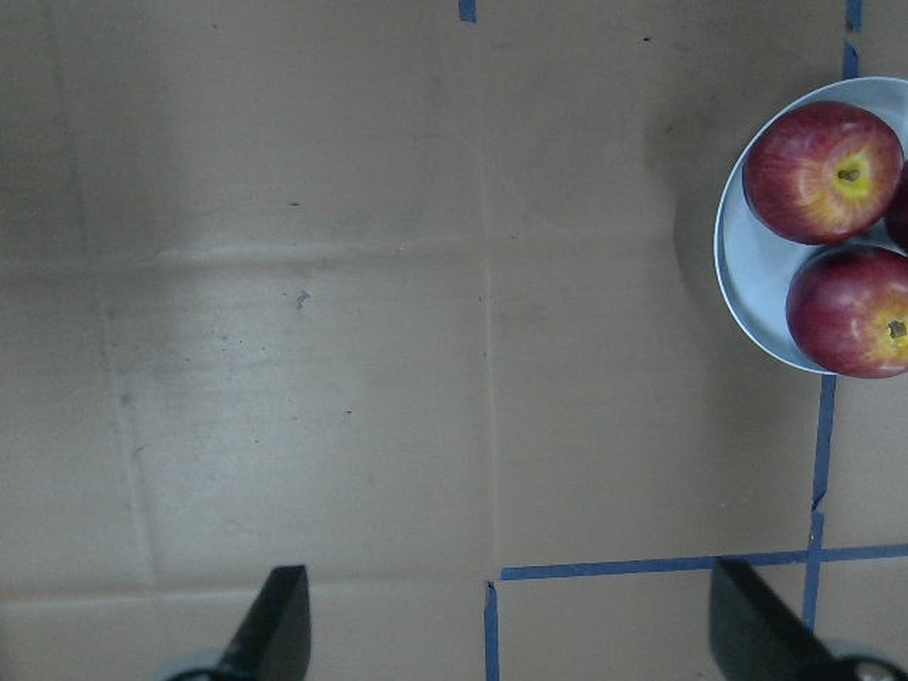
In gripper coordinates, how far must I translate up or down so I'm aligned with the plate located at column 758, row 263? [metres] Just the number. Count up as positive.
+0.081
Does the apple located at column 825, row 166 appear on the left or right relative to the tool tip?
right
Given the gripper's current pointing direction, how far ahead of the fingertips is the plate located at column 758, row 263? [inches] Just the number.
10.7
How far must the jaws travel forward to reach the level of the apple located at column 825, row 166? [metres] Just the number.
0.203
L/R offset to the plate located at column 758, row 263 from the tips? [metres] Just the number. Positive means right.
+0.178
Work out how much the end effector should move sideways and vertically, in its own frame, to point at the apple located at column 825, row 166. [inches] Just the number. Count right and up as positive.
[+7.1, +5.1]
